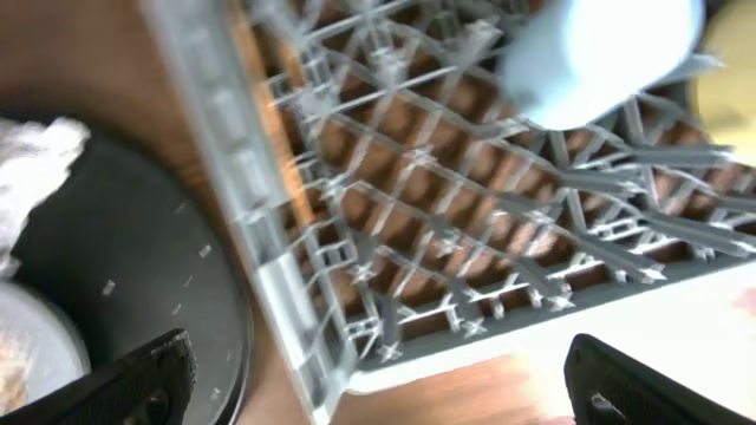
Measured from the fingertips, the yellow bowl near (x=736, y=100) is 264 mm away.
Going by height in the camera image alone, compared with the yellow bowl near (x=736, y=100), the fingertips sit lower.
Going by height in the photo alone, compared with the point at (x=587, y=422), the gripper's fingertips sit higher.
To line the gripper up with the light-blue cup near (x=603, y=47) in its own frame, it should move 101 mm to the right and 67 mm up.
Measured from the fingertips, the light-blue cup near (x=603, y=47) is 166 mm away.
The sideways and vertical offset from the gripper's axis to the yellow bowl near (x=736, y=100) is 209 mm to the right and 38 mm up.
